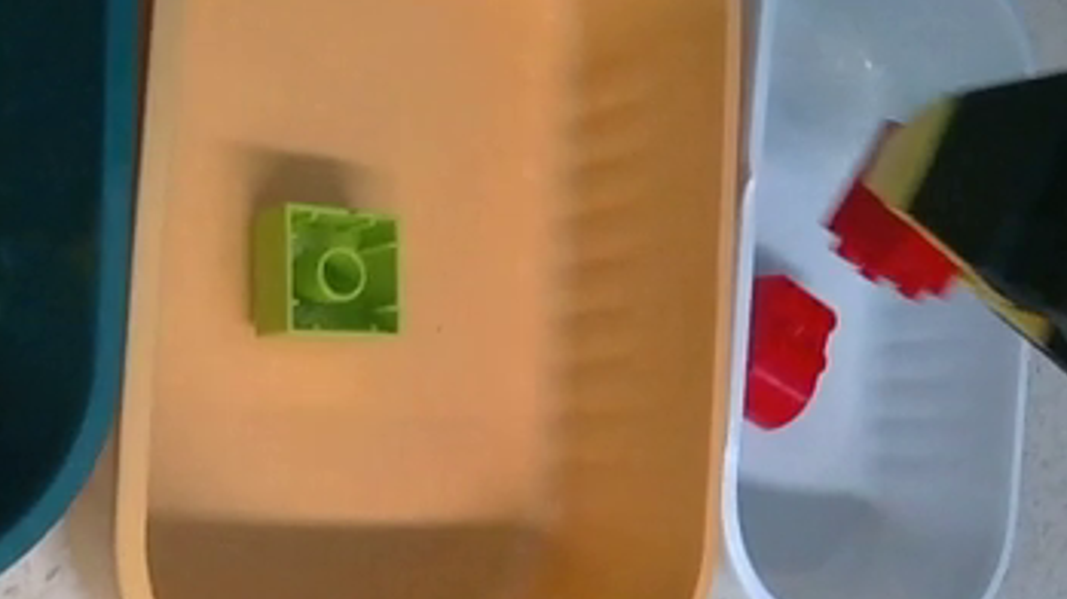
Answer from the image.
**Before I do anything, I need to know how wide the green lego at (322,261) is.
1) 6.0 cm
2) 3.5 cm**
2

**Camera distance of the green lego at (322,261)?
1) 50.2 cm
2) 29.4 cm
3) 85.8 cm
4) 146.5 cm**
2

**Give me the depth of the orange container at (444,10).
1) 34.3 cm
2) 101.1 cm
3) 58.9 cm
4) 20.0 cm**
1

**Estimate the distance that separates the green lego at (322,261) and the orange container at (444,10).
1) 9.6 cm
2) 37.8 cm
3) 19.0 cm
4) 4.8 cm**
1

